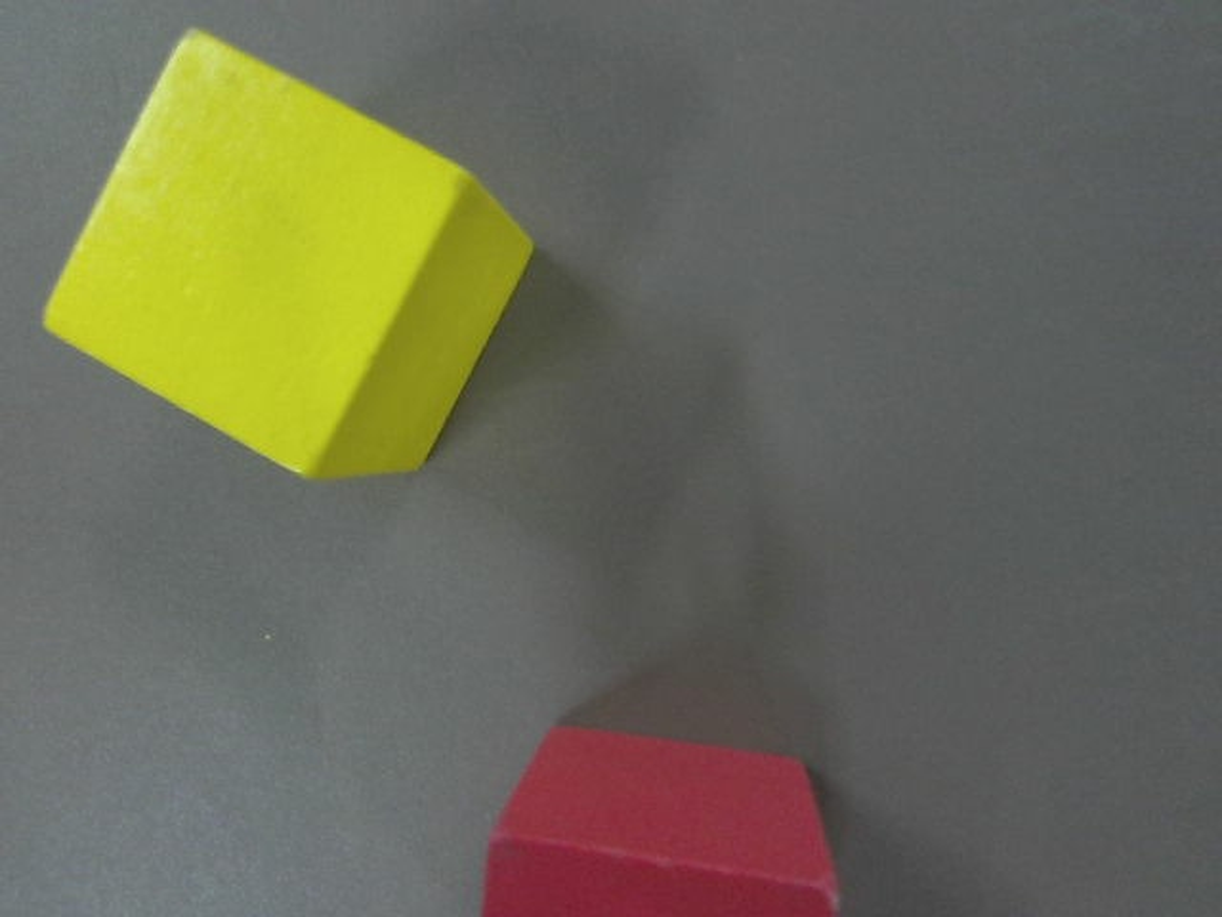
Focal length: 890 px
Q: Let's figure out how wide the yellow block seen at (287, 266) is. Use m. Round it.
A: Around 0.07 metres
Q: depth of the red block seen at (621, 826)
Use m. Round it.
A: Around 0.14 metres
Q: how far the red block seen at (621, 826) from the yellow block seen at (287, 266)
Use m. Round it.
A: Around 0.10 metres
